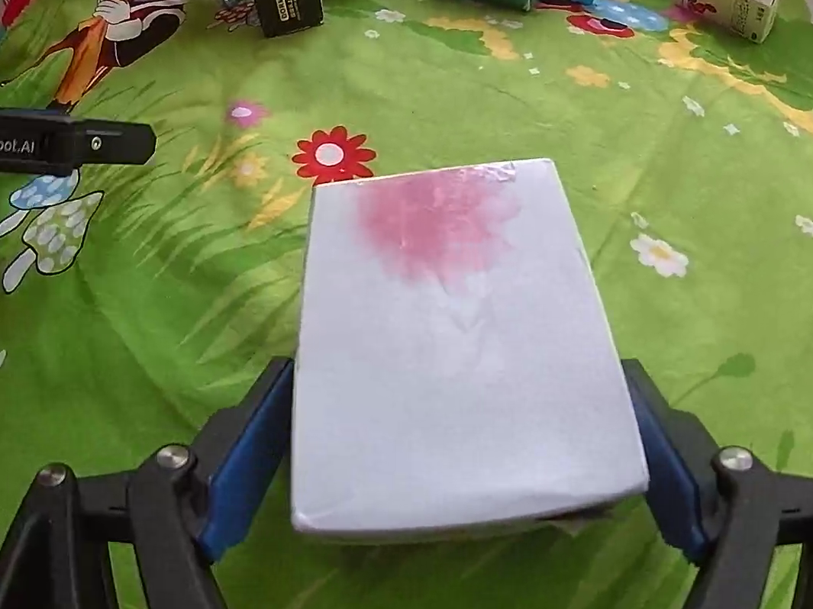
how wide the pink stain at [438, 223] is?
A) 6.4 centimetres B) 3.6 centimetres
B
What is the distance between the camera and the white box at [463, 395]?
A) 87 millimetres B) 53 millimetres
A
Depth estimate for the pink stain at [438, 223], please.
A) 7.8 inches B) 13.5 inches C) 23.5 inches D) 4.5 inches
D
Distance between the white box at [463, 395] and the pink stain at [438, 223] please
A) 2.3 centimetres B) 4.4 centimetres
B
